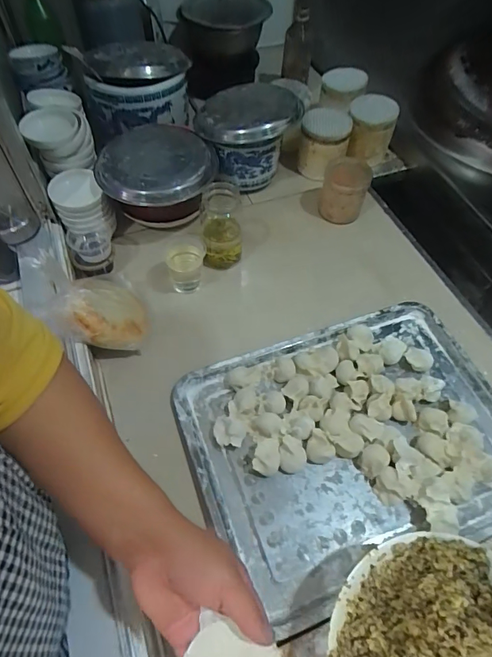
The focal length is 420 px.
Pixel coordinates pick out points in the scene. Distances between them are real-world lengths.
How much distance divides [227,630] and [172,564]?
0.244 feet

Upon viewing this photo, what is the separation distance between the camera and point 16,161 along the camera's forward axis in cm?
58.6

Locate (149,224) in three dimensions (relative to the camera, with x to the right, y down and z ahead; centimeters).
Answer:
(-17.4, -18.7, 75.0)

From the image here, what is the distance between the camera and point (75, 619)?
41.4 cm

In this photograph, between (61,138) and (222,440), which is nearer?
(222,440)

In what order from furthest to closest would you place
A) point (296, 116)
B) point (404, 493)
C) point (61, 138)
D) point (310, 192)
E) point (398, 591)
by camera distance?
point (310, 192), point (296, 116), point (61, 138), point (404, 493), point (398, 591)

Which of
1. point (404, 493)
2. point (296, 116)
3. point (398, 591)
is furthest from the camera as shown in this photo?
point (296, 116)

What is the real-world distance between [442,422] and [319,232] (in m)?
0.41

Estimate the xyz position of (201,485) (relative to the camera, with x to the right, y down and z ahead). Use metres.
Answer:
(-0.055, 0.194, 0.514)

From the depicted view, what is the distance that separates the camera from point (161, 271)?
706mm

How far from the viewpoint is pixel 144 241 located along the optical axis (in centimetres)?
77.1

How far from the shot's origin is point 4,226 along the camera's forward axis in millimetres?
610

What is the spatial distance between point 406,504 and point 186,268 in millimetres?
458

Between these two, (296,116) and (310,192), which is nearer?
(296,116)

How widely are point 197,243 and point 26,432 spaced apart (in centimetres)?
40.8

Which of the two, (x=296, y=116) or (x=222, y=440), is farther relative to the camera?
(x=296, y=116)

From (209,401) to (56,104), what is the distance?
57.3 cm

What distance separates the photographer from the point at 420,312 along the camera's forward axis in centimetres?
67.9

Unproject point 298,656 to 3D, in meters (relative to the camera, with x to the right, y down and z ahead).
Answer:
(0.052, 0.330, 0.419)

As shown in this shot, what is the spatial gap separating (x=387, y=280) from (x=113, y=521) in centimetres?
60.8

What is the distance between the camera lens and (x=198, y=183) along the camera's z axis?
0.67 meters

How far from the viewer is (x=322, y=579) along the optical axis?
0.48 m

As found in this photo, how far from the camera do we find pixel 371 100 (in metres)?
0.84
